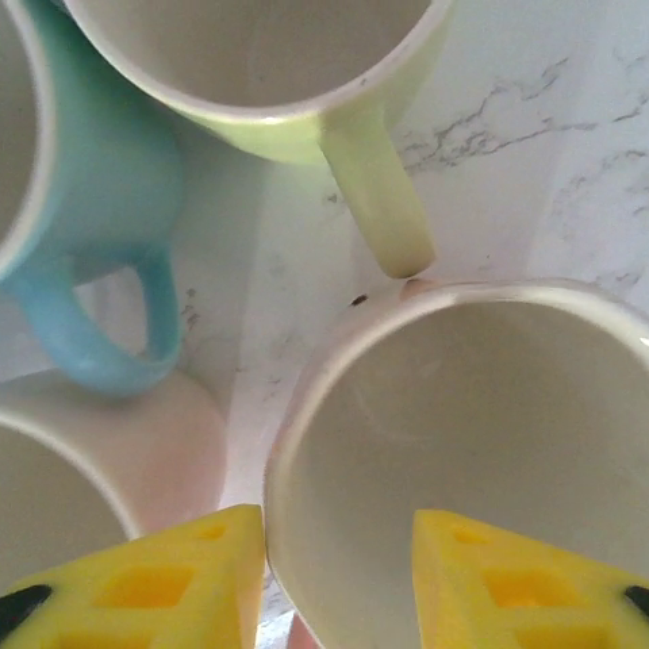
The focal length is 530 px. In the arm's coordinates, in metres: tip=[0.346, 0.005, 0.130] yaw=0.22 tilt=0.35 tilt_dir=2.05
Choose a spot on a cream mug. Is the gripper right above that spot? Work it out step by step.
Cream mug: pixel (296, 80)
Spot straight below the gripper: (367, 403)
Offset right in the picture ≈ -0.027 m
Offset up in the picture ≈ 0.118 m
Picture right, in the arm's axes = (cos(yaw), sin(yaw)) = (cos(0.22), sin(0.22)) = (0.976, 0.218)
Picture up, in the arm's axes = (-sin(yaw), cos(yaw)) = (-0.218, 0.976)
Move = offset right × picture right + offset up × picture up = -0.027 × (0.976, 0.218) + 0.118 × (-0.218, 0.976) = (-0.052, 0.109) m
New position = tip + move = (0.346, 0.005) + (-0.052, 0.109) = (0.294, 0.114) m
Distance to move = √((-0.052)² + 0.109²) = 0.121 m
Lined up (within 0.02 m)? 0.121 ≥ 0.02, so no
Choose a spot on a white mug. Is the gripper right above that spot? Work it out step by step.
White mug: pixel (31, 473)
Spot straight below the gripper: (367, 403)
Offset right in the picture ≈ -0.109 m
Offset up in the picture ≈ -0.020 m
Picture right, in the arm's axes = (cos(yaw), sin(yaw)) = (cos(0.22), sin(0.22)) = (0.976, 0.218)
Picture up, in the arm's axes = (-sin(yaw), cos(yaw)) = (-0.218, 0.976)
Move = offset right × picture right + offset up × picture up = -0.109 × (0.976, 0.218) + (-0.020) × (-0.218, 0.976) = (-0.102, -0.043) m
New position = tip + move = (0.346, 0.005) + (-0.102, -0.043) = (0.244, -0.038) m
Distance to move = √((-0.102)² + (-0.043)²) = 0.111 m
Lined up (within 0.02 m)? 0.111 ≥ 0.02, so no
